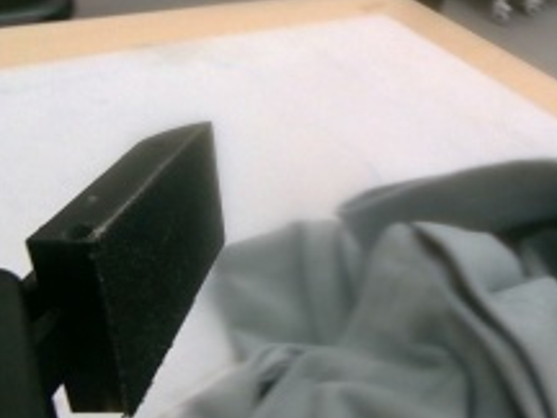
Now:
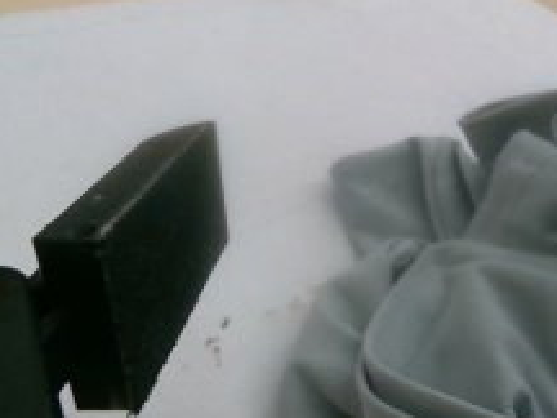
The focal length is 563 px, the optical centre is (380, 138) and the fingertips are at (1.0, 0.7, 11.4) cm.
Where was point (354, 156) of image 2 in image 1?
[236, 244]
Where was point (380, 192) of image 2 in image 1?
[263, 284]
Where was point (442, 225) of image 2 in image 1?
[324, 321]
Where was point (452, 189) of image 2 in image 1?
[334, 281]
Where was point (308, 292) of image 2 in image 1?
[177, 407]
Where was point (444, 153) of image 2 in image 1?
[328, 241]
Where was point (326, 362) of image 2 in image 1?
out of view
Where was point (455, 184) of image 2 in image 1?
[337, 275]
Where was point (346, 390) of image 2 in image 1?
out of view
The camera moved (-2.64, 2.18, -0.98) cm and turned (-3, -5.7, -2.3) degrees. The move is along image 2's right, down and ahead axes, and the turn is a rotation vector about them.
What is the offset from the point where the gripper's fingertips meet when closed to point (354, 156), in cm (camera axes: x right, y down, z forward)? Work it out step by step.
Same point in image 1: (236, 244)
Lens distortion: small
Without the rotation = (236, 244) rotated by (3, 5.7, 2.3) degrees = (292, 207)
Shift in x = 292 - 354 = -62 px
Pixels from centre = 292 - 380 = -88 px
Depth = (focal length · move right - pixels from centre · move ahead) / shift = (563 · (-2.64) - (-88) · (-0.98)) / (-62) = (-1486.32 - 86.24) / (-62) = -1572.56 / (-62) = 25.4 cm
Right of the camera = (x - centre x) · depth / focal length = (354 - 380) · 25.4 / 563 = -1.2 cm
Down from the camera = (y - centre y) · depth / focal length = (156 - 138) · 25.4 / 563 = 0.8 cm
From the fingertips = (right, down, depth) - fingertips = (-1.2, 0.8, 25.4) - (1.0, 0.7, 11.4) = (-2.2, 0.1, 14.0) cm
If I closed now, would that point be between the fingertips? no
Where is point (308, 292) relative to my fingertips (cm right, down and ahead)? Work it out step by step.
Same point in image 1: (177, 407)
Lens distortion: small
Without the rotation = (177, 407) rotated by (3, 5.7, 2.3) degrees = (233, 357)
Shift in x = 233 - 308 = -75 px
Pixels from centre = 233 - 380 = -147 px
Depth = (focal length · move right - pixels from centre · move ahead) / shift = (563 · (-2.64) - (-147) · (-0.98)) / (-75) = (-1486.32 - 144.06) / (-75) = -1630.38 / (-75) = 21.7 cm
Right of the camera = (x - centre x) · depth / focal length = (308 - 380) · 21.7 / 563 = -2.8 cm
Down from the camera = (y - centre y) · depth / focal length = (292 - 138) · 21.7 / 563 = 5.9 cm
From the fingertips = (right, down, depth) - fingertips = (-2.8, 5.9, 21.7) - (1.0, 0.7, 11.4) = (-3.8, 5.2, 10.3) cm
If I closed now, would that point be between the fingertips? no
